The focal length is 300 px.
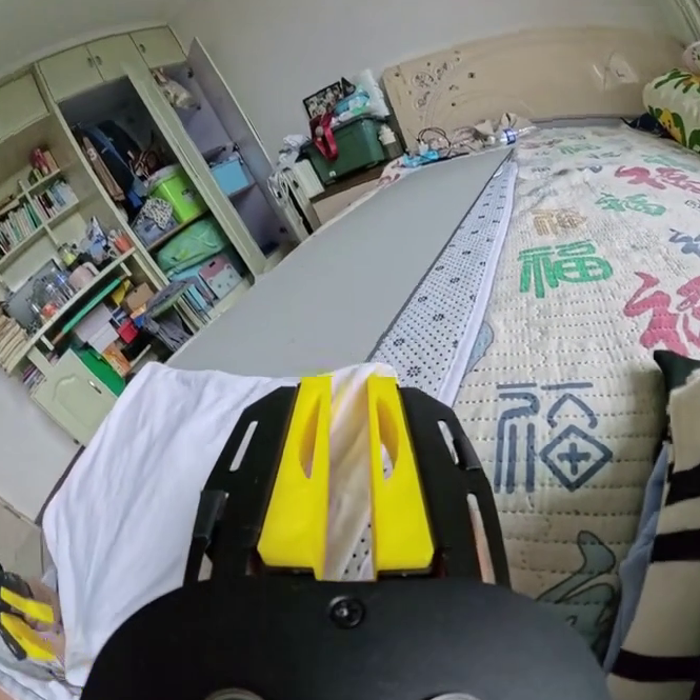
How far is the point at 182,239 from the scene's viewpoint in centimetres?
249.5

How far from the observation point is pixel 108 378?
2064 millimetres

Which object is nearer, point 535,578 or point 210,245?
point 535,578

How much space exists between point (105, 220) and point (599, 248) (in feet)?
10.553

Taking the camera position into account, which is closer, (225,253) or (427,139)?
(427,139)

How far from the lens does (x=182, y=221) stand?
2.509m

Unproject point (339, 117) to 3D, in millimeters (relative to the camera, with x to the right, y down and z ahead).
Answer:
(-75, -1834, 1954)

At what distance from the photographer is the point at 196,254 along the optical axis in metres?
2.594

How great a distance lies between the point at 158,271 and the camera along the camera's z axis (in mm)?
2267

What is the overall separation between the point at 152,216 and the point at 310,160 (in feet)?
4.976

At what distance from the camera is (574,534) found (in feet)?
0.390

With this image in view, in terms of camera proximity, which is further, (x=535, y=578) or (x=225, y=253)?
(x=225, y=253)

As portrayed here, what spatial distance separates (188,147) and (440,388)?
329.5 cm

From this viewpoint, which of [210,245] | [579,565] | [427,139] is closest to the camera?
[579,565]

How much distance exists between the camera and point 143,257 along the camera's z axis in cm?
217.5

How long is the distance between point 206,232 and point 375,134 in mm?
1802

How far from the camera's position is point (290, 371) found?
375mm

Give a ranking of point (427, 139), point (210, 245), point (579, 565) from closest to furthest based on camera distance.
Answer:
1. point (579, 565)
2. point (427, 139)
3. point (210, 245)

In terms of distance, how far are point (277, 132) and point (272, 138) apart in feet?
0.294

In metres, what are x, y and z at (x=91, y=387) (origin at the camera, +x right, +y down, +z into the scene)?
(-2.077, 0.240, 1.816)

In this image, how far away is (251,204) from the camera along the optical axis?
3173 millimetres

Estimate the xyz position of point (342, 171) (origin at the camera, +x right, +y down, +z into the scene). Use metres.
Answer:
(-0.057, -1.504, 2.265)

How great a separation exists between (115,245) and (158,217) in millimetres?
479
